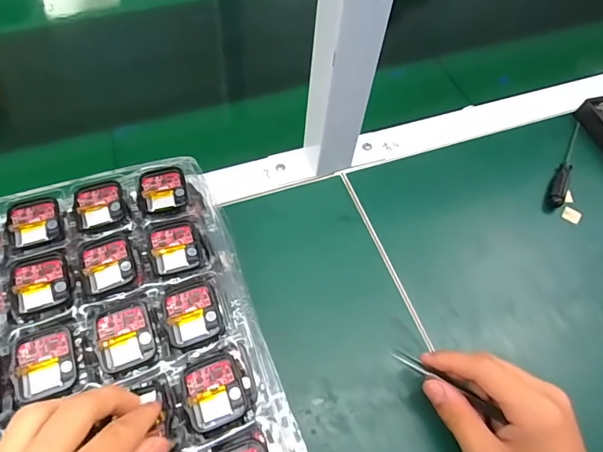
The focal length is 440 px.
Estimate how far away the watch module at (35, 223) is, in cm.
35.0
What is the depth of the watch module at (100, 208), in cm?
35.9
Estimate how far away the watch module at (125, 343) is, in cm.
30.2
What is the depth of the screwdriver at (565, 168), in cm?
47.5
